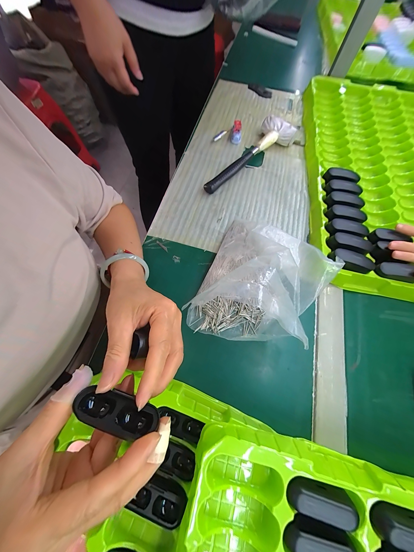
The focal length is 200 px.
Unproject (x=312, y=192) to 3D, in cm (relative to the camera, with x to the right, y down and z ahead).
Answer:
(20.6, -16.3, 38.5)

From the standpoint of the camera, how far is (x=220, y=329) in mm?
283

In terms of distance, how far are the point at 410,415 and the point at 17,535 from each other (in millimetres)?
403

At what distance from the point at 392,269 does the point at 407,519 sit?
27.8cm

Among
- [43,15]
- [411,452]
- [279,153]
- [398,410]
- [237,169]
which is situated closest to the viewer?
[411,452]

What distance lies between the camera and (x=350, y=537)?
0.175 meters

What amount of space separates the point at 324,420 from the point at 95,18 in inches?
28.02

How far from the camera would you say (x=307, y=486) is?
184mm

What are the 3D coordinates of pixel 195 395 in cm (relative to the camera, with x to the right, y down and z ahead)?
(-1.4, 15.1, 25.1)

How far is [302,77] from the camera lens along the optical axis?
27.91 inches

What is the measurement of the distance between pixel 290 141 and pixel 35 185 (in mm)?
480

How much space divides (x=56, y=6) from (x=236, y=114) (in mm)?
1603

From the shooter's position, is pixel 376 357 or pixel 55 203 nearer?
pixel 55 203

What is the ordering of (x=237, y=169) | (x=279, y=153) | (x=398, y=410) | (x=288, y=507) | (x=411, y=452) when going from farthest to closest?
(x=279, y=153), (x=237, y=169), (x=398, y=410), (x=411, y=452), (x=288, y=507)

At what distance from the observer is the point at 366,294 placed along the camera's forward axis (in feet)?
1.042

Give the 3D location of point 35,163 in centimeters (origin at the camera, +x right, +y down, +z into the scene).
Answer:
(-15.6, -10.2, 17.9)

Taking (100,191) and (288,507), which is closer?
(288,507)

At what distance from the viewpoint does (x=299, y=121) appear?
1.613 ft

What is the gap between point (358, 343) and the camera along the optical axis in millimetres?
290

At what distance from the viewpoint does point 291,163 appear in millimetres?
429

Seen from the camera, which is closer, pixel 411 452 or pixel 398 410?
pixel 411 452

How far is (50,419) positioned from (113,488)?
6.5 centimetres

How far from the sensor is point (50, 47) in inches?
44.99
